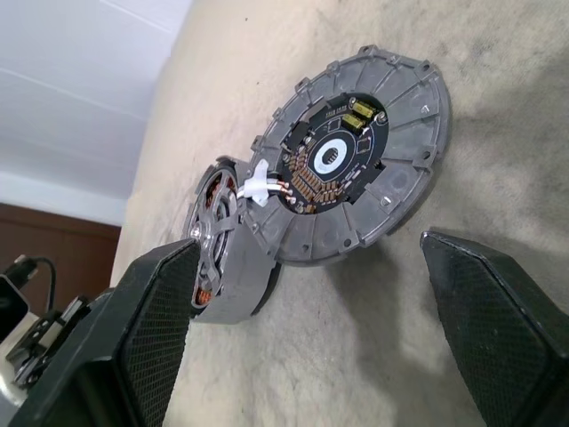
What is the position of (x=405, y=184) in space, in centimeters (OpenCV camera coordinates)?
(3.8, -0.9, 10.5)

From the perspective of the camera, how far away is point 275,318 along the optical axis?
0.564 ft

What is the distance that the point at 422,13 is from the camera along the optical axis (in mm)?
136

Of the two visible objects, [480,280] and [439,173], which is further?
[439,173]

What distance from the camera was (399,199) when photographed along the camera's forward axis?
10.5cm

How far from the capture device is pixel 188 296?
0.09m

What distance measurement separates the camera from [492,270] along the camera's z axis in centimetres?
7.1

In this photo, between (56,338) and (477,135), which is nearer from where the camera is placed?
(477,135)

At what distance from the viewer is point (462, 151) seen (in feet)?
0.35

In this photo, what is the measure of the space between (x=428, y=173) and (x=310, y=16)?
164 millimetres

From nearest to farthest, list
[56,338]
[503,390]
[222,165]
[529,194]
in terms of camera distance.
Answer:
[503,390] < [529,194] < [222,165] < [56,338]

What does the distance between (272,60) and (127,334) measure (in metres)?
0.23

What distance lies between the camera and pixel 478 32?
11.3cm

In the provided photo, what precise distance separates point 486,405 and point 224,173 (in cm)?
14.9

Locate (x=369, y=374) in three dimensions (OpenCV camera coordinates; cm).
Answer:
(3.0, 5.3, 11.5)

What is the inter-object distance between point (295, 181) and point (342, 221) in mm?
36

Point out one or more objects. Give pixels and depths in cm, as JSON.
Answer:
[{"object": "lid", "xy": [356, 172], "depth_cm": 12.3}]

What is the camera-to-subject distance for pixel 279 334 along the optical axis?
0.544 feet
